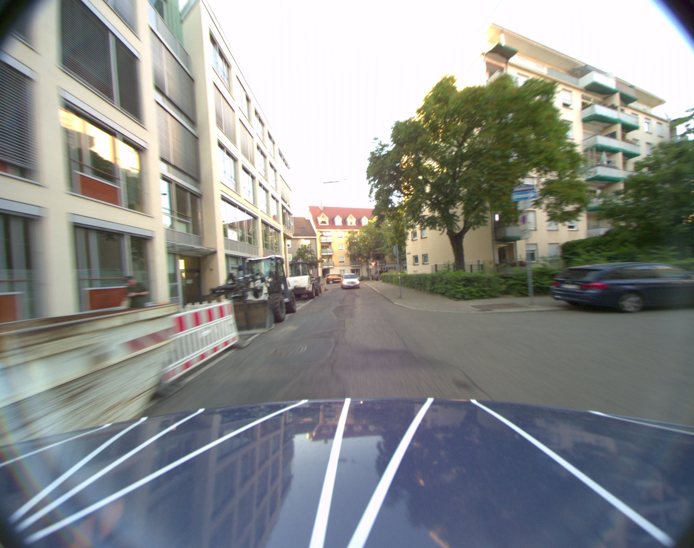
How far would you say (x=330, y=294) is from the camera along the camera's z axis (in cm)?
2009

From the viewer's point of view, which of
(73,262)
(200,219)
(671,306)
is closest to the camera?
(73,262)

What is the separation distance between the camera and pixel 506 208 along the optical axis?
12217 millimetres

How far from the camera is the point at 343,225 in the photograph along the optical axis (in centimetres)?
5649

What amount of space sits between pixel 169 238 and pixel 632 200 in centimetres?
2421

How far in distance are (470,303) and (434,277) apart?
333 cm

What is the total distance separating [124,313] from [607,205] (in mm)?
24951

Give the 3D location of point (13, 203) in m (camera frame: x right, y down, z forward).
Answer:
(-7.12, -1.56, 5.19)

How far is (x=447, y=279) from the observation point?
12.1 metres

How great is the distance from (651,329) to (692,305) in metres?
3.07

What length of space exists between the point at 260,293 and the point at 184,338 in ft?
16.6

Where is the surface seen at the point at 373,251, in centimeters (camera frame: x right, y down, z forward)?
(558, -540, 5324)

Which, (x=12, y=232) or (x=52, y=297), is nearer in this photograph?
(x=12, y=232)

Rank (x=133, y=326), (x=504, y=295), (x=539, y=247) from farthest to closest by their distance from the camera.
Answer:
(x=539, y=247), (x=504, y=295), (x=133, y=326)

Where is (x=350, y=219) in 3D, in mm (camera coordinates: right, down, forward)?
(473, -13955, 59705)

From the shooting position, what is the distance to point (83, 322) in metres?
6.35

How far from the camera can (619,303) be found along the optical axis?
6930 millimetres

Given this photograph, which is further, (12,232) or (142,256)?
(142,256)

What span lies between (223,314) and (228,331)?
0.39m

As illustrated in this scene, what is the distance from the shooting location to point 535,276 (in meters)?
10.8

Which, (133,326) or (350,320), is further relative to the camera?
(350,320)

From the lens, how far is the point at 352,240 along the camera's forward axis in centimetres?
5786

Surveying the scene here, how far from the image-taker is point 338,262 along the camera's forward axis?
5561 centimetres
